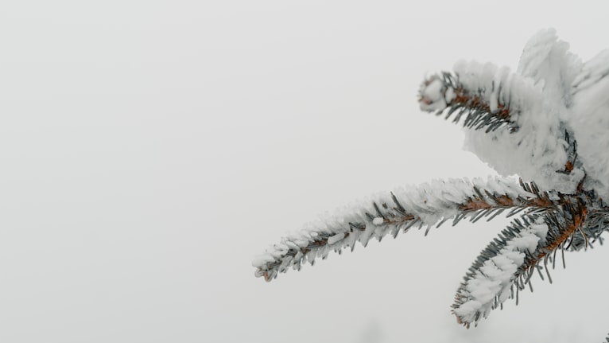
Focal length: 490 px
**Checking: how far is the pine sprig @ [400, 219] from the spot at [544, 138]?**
They're about 6.1 cm apart.

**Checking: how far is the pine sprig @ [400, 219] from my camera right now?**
That's 20.3 cm.

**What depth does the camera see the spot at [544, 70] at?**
The depth is 18.8 cm.

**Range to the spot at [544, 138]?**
About 18.0 cm.

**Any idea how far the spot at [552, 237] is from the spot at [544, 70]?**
Straight line: 6.6 cm.

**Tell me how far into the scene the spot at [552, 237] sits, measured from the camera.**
20.2 cm, roughly.

